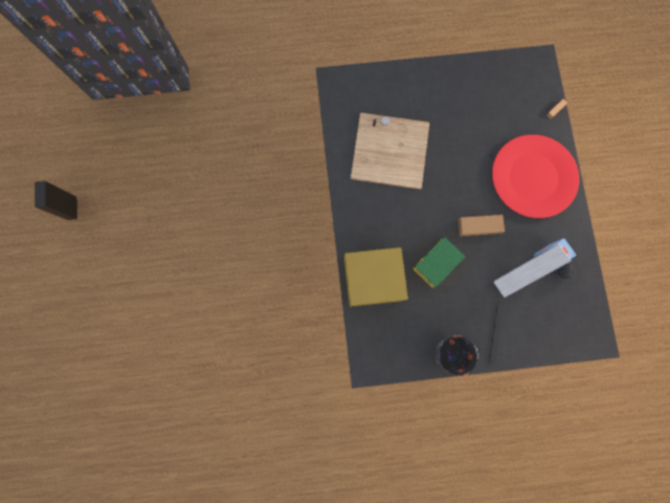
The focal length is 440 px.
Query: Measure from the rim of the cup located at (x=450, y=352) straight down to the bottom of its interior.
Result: 81 mm
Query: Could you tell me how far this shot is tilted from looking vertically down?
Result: 9 degrees
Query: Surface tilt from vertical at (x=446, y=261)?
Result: 90 degrees
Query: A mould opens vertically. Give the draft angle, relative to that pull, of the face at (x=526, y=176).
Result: 90 degrees
